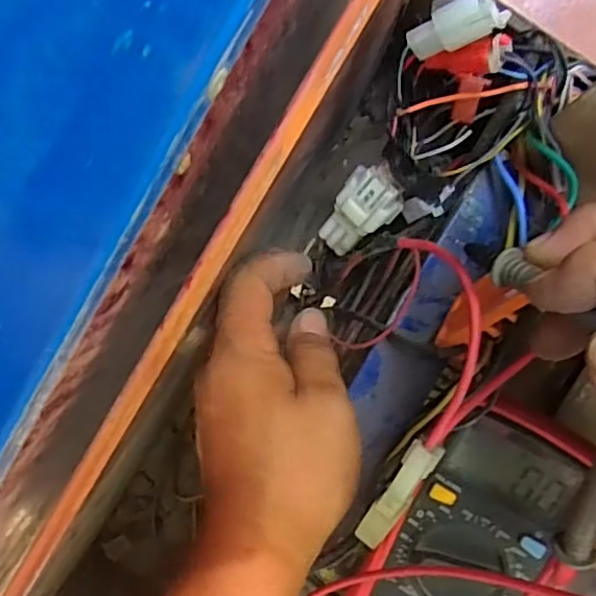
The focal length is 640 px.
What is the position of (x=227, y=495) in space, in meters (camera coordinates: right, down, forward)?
(-0.029, 0.081, 0.262)

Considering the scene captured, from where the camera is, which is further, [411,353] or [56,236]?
[411,353]

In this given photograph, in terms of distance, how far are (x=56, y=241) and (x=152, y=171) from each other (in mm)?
37

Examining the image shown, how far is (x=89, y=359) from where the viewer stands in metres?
0.209

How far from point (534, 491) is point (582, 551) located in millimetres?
60

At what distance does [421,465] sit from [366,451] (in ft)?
0.218

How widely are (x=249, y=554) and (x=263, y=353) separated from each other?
0.267 ft

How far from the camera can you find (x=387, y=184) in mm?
298

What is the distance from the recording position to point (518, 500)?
0.273 metres

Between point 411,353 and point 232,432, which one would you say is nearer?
point 232,432

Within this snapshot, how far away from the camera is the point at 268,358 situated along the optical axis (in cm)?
27.4

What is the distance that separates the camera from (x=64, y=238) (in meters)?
0.124

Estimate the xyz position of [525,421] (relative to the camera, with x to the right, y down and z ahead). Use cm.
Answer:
(9.6, 5.2, 26.6)

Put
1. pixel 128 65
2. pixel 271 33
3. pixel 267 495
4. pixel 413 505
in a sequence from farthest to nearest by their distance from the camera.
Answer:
pixel 413 505
pixel 267 495
pixel 271 33
pixel 128 65

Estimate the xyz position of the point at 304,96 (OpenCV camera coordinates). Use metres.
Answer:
(0.002, -0.060, 0.193)

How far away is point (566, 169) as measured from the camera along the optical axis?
27.4 cm

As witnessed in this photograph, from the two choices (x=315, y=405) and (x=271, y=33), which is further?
(x=315, y=405)

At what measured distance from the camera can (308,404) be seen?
0.881ft

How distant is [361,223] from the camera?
0.309 m

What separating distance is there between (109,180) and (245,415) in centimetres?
15.3

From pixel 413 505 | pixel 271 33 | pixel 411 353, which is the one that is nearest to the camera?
pixel 271 33

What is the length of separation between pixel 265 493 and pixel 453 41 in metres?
0.192

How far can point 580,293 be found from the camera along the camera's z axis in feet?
0.616
